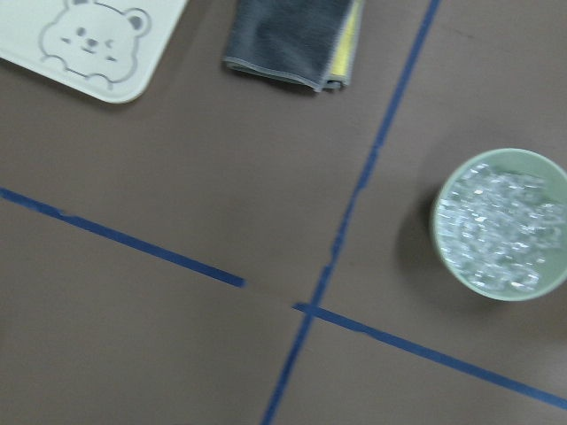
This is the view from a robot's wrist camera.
Input: What's the distance to the point at [165, 203] from the camera position?
Output: ~40.9 centimetres
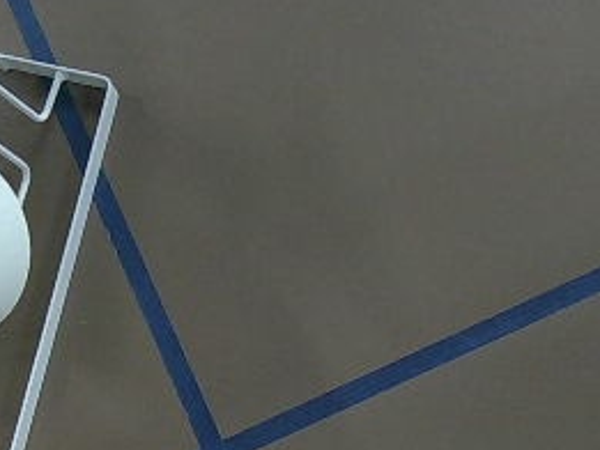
Input: What's the distance to the point at [74, 223] from the camera position?
Output: ~48.3 centimetres
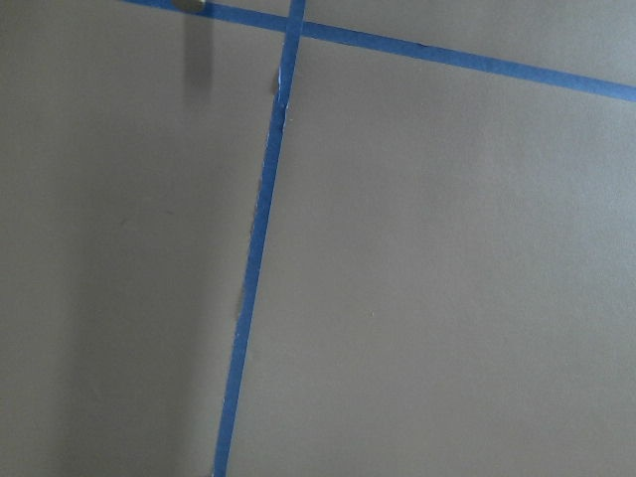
Input: What's the distance to the point at [183, 322] from the camera position?
Output: ~32.3 centimetres
